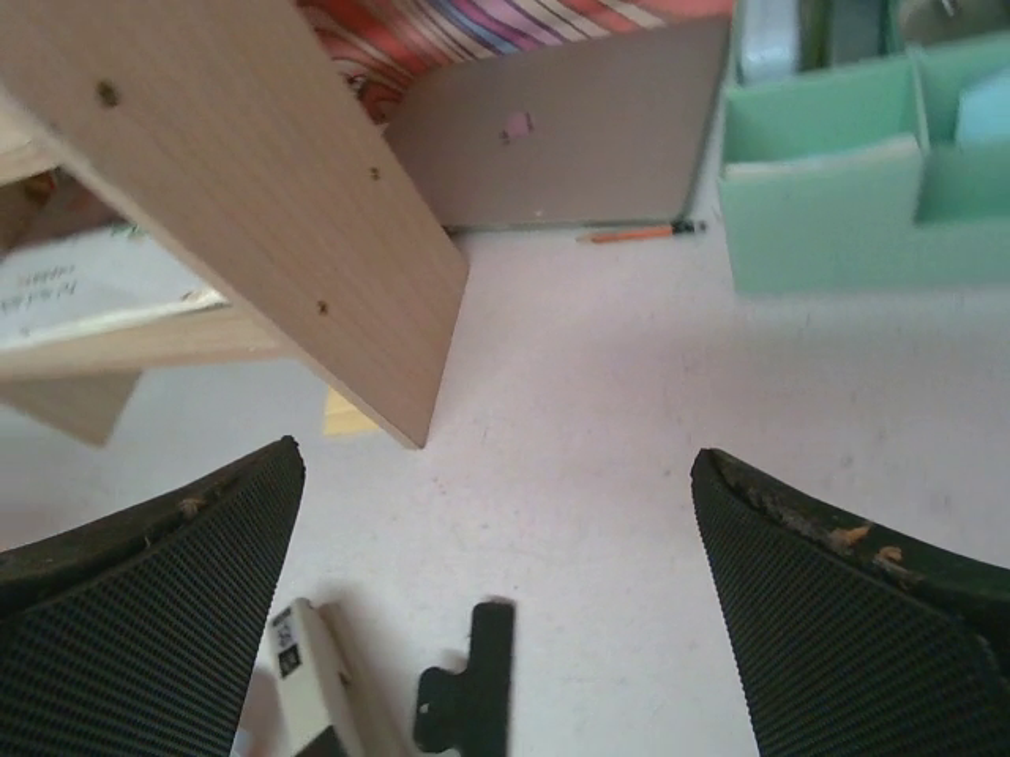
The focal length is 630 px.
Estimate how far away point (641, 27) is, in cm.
52.9
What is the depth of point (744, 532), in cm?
10.6
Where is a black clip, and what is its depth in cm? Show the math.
Location: (461, 713)
Edges: (421, 675), (509, 680)
Span in the image = √((509 − 421)² + (680 − 675)²) = 88 px
Actual span ≈ 4.3 cm
Distance from the camera = focal length × actual span / span in the image = 630 × 4.3 / 88 = 30.8 cm
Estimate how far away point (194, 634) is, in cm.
9.6
